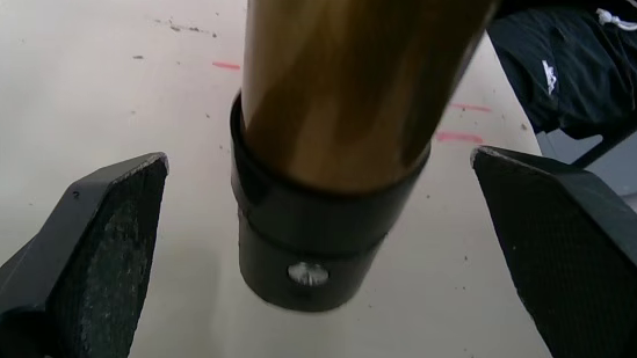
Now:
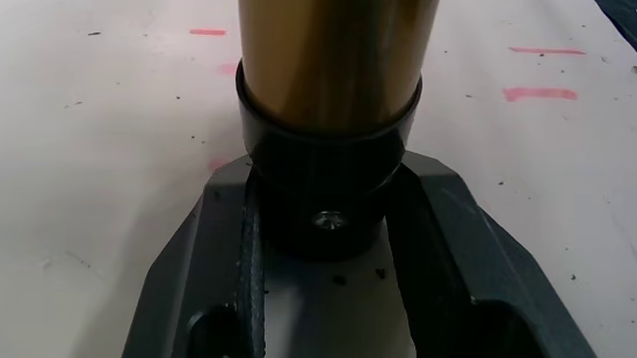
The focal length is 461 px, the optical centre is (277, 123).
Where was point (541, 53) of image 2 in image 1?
[463, 108]
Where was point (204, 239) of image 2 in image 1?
on the gripper
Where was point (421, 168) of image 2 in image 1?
on the gripper
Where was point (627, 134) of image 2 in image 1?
hidden
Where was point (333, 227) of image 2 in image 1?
on the gripper
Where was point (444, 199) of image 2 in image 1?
on the gripper
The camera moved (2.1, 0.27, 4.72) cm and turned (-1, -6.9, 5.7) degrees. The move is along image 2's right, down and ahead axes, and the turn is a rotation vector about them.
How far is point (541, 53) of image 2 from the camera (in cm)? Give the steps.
In image 1: (463, 108)
Lens distortion: small
With the camera's turn undone = (463, 108) rotated by (1, 6.9, -5.7) degrees = (528, 76)
Parallax in y = 76 - 53 = 23 px
Pixels from centre = 76 - 123 = -47 px
Depth = (focal length * move down - pixels from centre * move ahead) / parallax = (461 * 0.27 - (-47) * 4.72) / 23 = (124.47 - (-221.84)) / 23 = 346.31 / 23 = 15.1 cm
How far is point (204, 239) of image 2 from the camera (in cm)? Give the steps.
In image 1: it moves with the camera, so can't triangulate
Depth ≈ 6.6 cm
